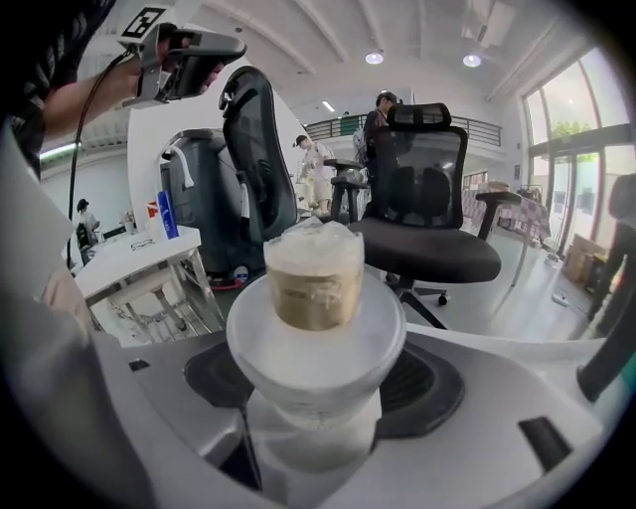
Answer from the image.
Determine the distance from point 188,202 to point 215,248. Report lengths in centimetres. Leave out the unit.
33.8
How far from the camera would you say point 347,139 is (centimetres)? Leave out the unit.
487.6
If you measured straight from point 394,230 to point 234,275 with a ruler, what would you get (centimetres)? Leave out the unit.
102.0
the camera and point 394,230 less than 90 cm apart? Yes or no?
Yes
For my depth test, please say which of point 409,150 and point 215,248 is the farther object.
point 215,248
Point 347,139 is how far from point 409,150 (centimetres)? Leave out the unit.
567.7
